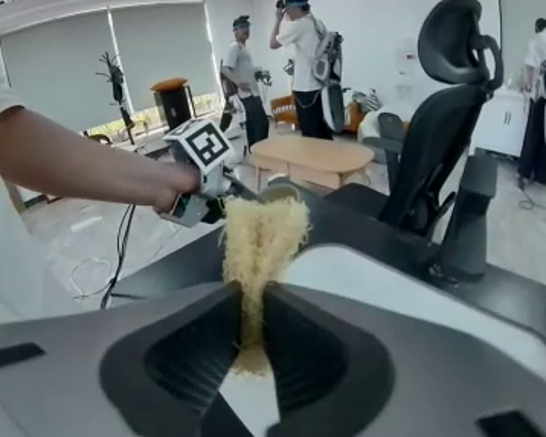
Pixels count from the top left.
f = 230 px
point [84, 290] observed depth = 1.3 m
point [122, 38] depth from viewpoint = 2.3 m
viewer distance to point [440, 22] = 0.3 m
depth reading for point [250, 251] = 0.1 m
